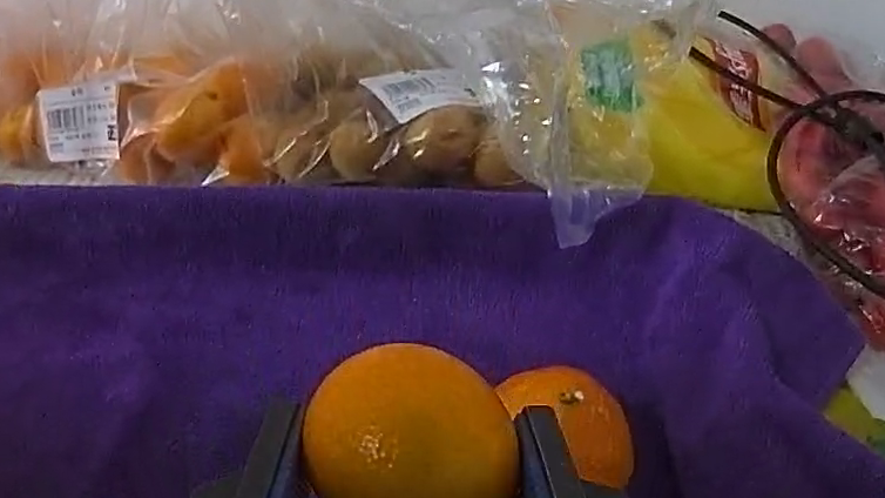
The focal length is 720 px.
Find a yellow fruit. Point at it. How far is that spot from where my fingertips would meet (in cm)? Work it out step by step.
Where the fingertips would meet: at (416, 439), depth ≈ 12.9 cm
Yellow fruit: at (412, 456), depth ≈ 9.8 cm
Forward = object depth − fingertip depth = 9.8 − 12.9 = -3.1 cm
Right of the fingertips ≈ -0.1 cm
Down from the fingertips ≈ -0.6 cm
Straight-line distance = √(forward² + right² + down²) = √((-3.1)² + (-0.1)² + (-0.6)²) = 3.2 cm
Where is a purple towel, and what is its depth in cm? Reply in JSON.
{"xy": [60, 361], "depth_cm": 22.9}
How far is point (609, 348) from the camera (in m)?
0.228
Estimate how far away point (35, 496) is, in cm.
18.5
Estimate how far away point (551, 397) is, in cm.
16.9
